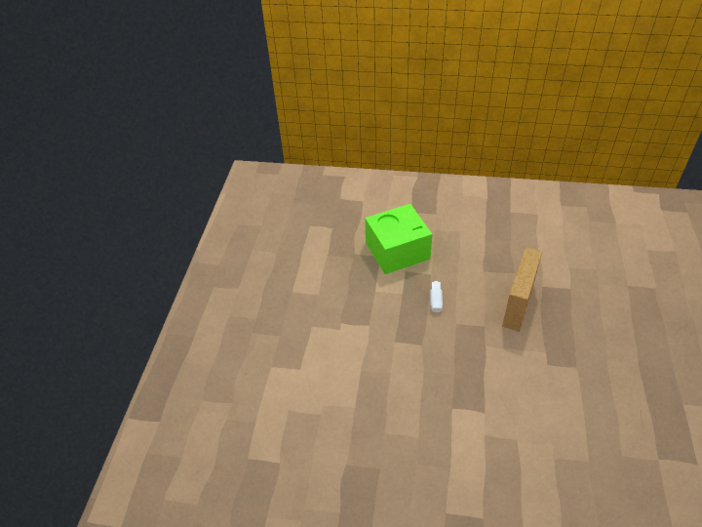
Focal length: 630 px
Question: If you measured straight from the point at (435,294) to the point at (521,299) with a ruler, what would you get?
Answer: 0.125 m

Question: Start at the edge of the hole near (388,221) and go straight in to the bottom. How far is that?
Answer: 0.005 m

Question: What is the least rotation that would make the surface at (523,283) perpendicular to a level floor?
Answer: 90 deg

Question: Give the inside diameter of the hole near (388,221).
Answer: 0.031 m

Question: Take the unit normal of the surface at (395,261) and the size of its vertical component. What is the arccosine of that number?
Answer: 90 deg

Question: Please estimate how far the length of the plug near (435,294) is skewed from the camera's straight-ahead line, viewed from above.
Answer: 6 deg

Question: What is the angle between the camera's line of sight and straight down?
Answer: 43 deg

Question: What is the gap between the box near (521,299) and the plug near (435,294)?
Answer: 0.083 m

